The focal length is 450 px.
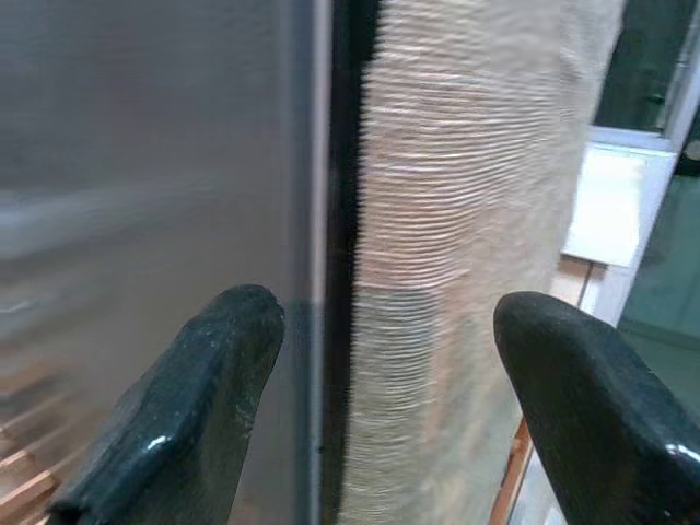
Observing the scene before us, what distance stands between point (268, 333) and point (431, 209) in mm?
59

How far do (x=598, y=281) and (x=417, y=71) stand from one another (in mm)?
555

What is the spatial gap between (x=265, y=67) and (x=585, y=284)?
57.4cm

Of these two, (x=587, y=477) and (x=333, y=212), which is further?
(x=333, y=212)

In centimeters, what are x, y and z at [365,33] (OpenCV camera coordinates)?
(0.3, -5.6, 10.7)

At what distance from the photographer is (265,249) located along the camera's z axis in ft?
0.473

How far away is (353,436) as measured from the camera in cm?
16.7

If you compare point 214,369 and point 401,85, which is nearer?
point 214,369

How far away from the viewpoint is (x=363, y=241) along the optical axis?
0.130m

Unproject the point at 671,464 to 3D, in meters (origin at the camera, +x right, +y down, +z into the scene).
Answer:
(0.038, 0.024, 0.053)

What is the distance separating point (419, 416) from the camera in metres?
0.167

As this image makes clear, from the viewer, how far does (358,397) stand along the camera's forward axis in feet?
0.517

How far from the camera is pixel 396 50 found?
108mm

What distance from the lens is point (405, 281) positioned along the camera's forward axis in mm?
135

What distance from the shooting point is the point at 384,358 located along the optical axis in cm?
15.0

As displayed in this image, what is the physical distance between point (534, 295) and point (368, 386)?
0.259 ft

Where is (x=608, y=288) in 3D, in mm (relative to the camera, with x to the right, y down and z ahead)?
(331, 27, 571)

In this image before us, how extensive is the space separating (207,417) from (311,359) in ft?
0.289

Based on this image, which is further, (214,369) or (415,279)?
(415,279)

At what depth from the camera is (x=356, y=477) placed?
0.583ft
